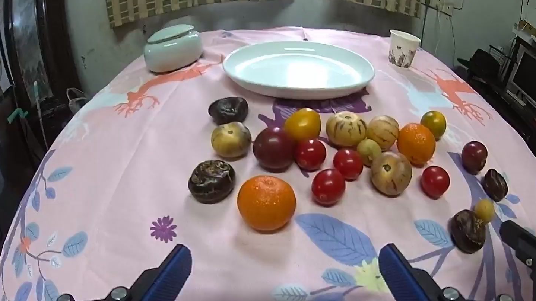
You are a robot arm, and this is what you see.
can you tell me if the orange located at (266, 201) is down or up from the white oval plate located at (302, 70) in the picture?
down
Toward the paper cup: must the orange located at (266, 201) shift left or right in the frame?
right
Is the width of the orange located at (266, 201) under 2 cm?
no
The white oval plate located at (302, 70) is staying where it is; to get the orange located at (266, 201) there, must it go farther from the camera or closer to it?
farther
Which is it for the white bowl located at (173, 47) to reach the orange located at (266, 201): farther from the camera, or closer to it?
closer
How do I get the white bowl located at (173, 47) to the location of the paper cup located at (403, 43)? Answer in camera directions: left/right, up/down, forward/back.
47.5 cm to the right, 1.5 cm up and 0.1 cm forward
The white oval plate located at (302, 70): which way does the white bowl located at (173, 47) have to move to get there, right or left?
right
